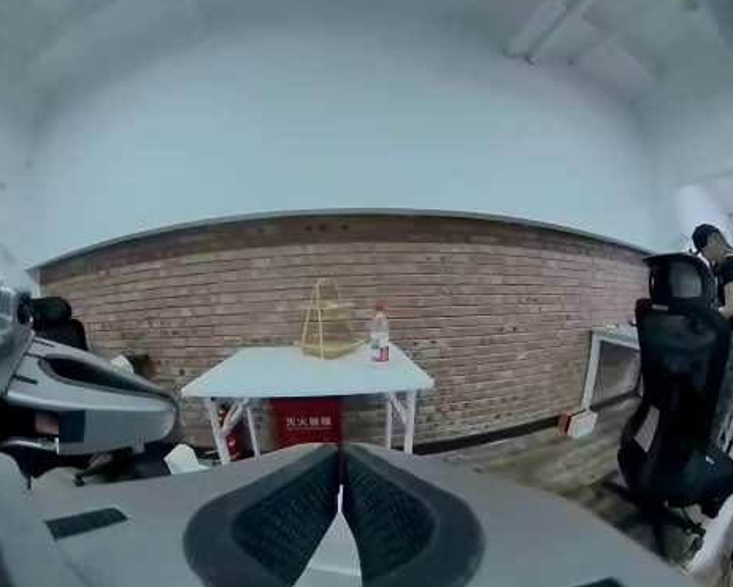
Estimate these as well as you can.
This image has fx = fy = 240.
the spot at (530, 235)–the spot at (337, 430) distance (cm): 158
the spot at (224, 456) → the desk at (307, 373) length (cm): 48
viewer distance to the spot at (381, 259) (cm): 126
